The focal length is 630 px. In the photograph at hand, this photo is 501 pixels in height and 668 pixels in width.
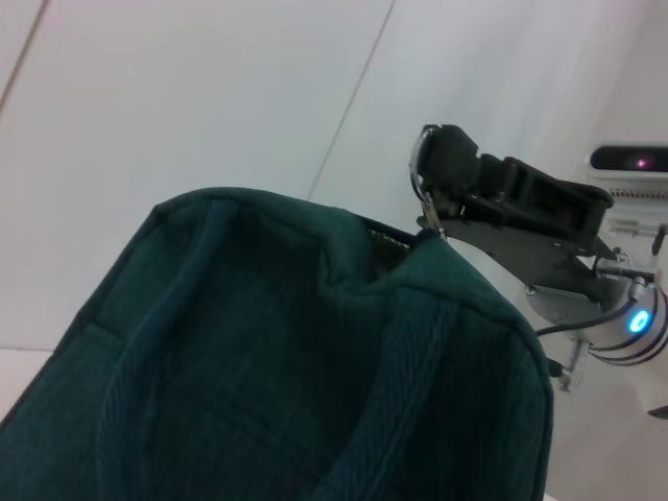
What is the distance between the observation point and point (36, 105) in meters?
0.440

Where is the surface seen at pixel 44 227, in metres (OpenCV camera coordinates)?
(-0.212, -0.020, 0.480)

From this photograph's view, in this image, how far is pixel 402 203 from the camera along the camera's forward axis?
923mm

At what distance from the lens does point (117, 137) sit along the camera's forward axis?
500 mm

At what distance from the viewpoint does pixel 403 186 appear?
908 millimetres

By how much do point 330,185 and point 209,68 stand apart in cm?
24.9

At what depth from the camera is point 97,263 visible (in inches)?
21.01

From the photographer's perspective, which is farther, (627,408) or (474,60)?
(627,408)

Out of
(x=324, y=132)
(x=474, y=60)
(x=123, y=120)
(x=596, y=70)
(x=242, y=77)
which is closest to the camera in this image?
(x=123, y=120)

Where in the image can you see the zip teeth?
[388,240]

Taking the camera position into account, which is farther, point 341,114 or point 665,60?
point 665,60

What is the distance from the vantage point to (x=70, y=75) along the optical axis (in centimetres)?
45.1

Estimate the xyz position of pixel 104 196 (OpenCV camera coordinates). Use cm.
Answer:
(-17.8, -4.6, 51.2)

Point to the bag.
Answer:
[262,356]

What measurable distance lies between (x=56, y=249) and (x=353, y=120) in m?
0.378

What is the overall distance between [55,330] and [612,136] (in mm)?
1524

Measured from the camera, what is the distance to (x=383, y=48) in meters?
0.740

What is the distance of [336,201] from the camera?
2.566 ft

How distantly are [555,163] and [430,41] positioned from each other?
745 millimetres
